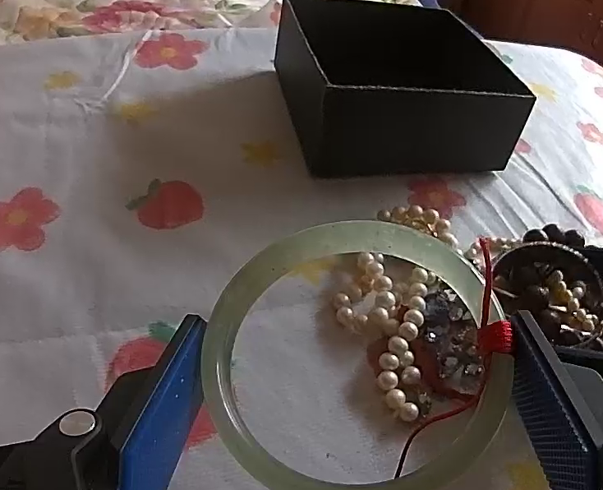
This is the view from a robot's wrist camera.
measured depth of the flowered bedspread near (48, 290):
198 mm
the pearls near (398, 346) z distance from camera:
192 mm
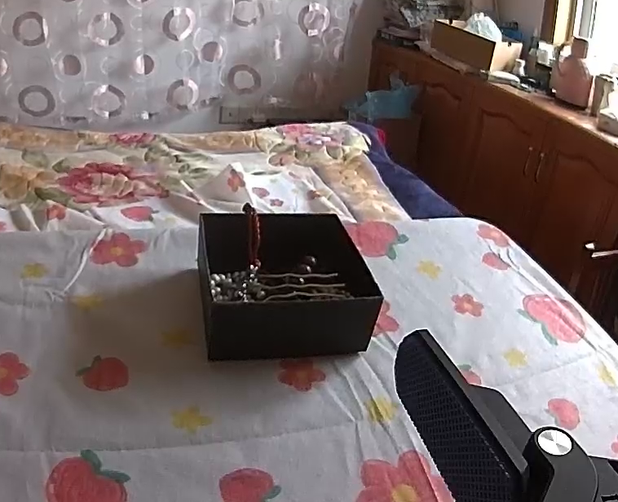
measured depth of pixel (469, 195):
1870 mm
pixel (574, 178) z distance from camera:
1409 mm
